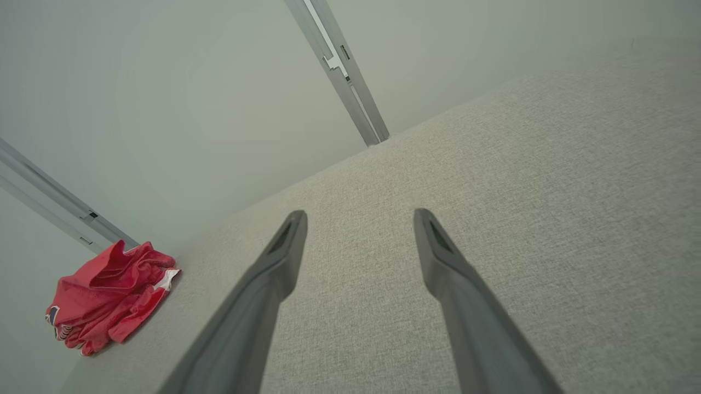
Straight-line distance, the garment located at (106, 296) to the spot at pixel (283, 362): fourteen inches.
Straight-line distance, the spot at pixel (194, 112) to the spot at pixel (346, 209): twenty-four inches.
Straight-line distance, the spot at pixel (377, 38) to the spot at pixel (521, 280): twenty-four inches.
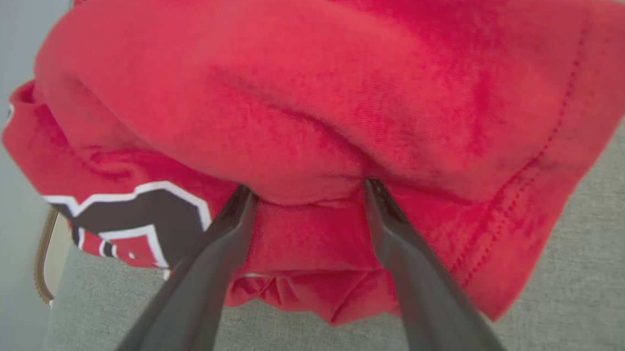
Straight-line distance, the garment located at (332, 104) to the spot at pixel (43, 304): twenty-four inches.
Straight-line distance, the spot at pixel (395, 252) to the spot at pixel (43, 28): twenty-four inches.
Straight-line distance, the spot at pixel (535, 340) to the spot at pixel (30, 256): twenty-four inches.
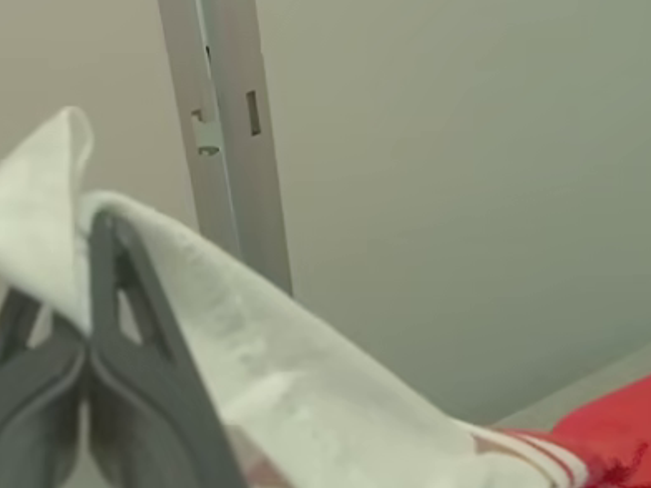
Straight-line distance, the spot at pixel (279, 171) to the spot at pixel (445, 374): ten inches.
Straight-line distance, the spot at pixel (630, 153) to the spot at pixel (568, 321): six inches.
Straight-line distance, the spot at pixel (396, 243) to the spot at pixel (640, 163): ten inches.
